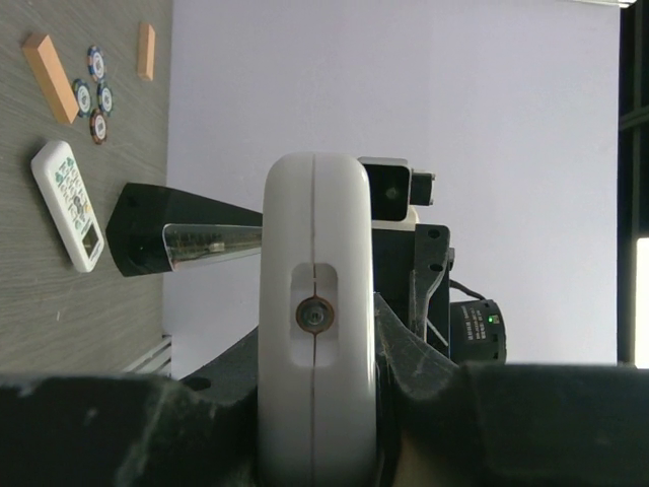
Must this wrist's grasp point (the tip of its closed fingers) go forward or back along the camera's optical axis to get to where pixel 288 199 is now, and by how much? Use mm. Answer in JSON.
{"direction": "back", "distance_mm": 83}

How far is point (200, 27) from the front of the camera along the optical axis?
84.3cm

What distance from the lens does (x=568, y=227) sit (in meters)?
0.890

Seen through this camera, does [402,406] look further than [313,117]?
No

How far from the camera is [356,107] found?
2.825 ft

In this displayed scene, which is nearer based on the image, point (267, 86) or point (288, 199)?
point (288, 199)

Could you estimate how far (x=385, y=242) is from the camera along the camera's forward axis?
28.8 cm

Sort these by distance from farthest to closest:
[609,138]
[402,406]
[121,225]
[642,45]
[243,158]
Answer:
[642,45] > [609,138] > [243,158] > [121,225] > [402,406]

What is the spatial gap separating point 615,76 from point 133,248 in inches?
39.38

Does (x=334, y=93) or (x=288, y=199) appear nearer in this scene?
(x=288, y=199)

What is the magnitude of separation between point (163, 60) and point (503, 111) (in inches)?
25.91

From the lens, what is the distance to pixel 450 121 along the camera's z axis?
2.871 feet

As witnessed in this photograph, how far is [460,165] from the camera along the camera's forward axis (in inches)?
34.44

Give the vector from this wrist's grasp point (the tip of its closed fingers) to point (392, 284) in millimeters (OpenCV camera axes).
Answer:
(41, 8, 129)

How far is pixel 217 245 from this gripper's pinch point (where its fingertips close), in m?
0.471

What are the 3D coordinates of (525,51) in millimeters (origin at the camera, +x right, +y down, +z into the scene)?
(421, -401, 892)

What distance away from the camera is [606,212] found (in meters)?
0.897

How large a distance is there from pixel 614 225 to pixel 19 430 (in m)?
1.077

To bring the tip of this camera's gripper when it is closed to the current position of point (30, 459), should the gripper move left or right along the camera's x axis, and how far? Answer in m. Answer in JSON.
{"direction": "left", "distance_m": 0.023}

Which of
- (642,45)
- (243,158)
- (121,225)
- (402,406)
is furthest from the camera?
(642,45)

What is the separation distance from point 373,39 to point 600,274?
677mm

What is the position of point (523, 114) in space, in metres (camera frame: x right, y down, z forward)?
(0.414, -0.268, 0.888)

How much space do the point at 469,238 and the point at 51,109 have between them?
722 millimetres

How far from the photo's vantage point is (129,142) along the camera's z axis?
61.7cm

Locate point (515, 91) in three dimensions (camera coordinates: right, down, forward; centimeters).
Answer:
(39.7, -31.4, 88.8)

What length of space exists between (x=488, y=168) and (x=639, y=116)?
212.8cm

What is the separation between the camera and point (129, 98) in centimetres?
60.7
